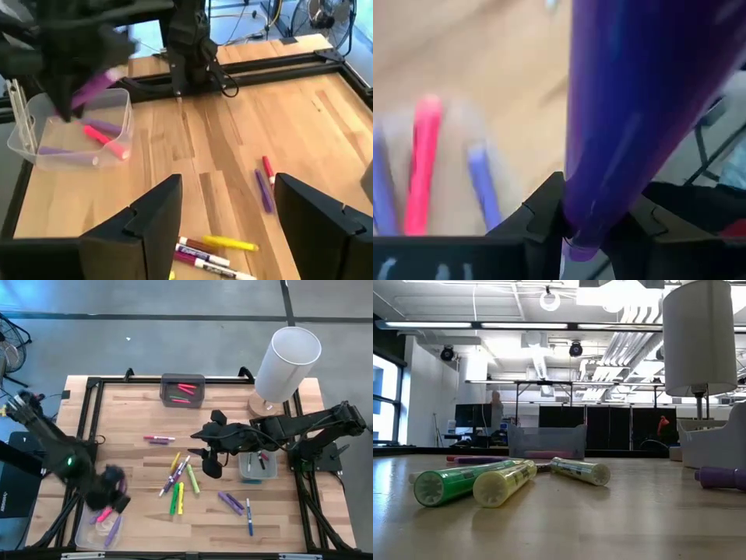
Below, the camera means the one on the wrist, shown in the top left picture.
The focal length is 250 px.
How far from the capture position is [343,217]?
0.206 ft

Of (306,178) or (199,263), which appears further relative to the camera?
(306,178)

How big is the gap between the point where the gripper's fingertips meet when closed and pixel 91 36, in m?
0.252

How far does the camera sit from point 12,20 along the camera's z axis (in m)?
0.446

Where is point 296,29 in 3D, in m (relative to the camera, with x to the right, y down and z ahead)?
(0.886, -0.892, 1.946)

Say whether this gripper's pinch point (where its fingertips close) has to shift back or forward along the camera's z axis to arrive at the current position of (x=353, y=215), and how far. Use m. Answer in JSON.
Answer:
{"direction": "back", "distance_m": 0.044}

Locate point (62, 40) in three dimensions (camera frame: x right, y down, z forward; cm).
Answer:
(-13.4, -10.8, 28.4)

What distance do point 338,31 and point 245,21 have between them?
2.996ft

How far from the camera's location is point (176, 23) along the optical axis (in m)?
0.495

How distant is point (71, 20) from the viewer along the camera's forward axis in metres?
0.282

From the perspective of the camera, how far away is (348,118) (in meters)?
0.517

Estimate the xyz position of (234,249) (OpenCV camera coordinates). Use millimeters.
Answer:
(73, 167, 378)

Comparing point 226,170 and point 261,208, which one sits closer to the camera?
point 261,208

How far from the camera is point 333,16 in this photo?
5.946 ft

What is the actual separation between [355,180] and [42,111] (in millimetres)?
634

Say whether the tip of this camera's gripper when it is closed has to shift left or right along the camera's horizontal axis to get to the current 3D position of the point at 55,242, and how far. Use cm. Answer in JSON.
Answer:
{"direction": "left", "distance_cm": 3.8}

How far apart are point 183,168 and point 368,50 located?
2.519 meters

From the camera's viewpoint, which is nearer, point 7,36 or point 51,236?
point 51,236

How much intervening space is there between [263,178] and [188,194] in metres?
0.140

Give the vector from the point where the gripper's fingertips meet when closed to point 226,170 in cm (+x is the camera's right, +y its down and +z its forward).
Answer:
(5.6, 3.8, 36.0)

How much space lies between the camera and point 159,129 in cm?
54.9

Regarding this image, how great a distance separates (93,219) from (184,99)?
32.1cm

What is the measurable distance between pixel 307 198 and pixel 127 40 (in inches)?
10.86

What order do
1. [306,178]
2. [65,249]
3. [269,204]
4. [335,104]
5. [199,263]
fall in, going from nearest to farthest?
[65,249], [199,263], [269,204], [306,178], [335,104]

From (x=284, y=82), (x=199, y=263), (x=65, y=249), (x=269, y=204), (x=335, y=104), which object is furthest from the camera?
(x=284, y=82)

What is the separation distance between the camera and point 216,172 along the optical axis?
466 mm

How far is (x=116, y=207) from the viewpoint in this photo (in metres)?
0.444
